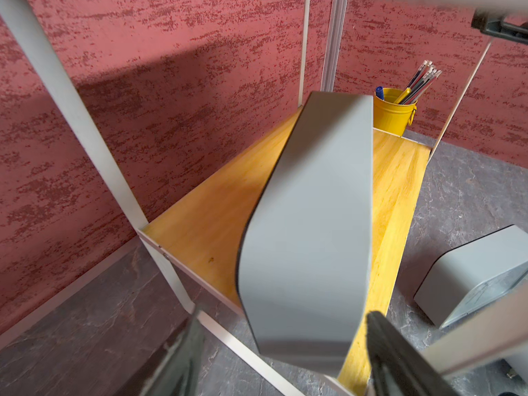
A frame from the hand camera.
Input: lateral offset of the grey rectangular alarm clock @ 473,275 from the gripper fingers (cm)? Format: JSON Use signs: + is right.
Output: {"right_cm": 20.4}
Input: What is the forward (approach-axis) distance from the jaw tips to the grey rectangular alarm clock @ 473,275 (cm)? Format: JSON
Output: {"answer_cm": 12.2}
